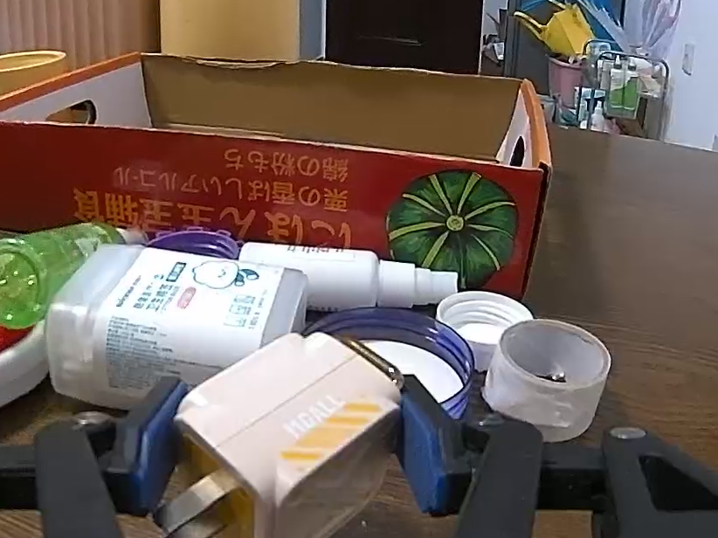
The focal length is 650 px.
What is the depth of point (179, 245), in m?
0.314
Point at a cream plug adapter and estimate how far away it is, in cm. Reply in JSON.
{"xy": [287, 437], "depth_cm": 11.4}
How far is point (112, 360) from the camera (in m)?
0.204
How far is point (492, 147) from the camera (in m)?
0.477
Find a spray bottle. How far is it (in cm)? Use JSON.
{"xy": [348, 276], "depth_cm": 27.5}
